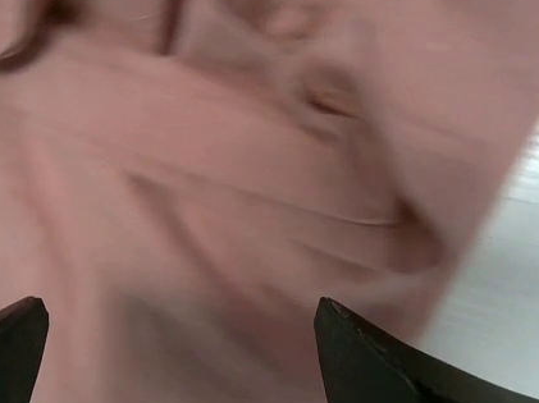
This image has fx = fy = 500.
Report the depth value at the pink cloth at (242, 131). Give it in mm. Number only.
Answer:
191
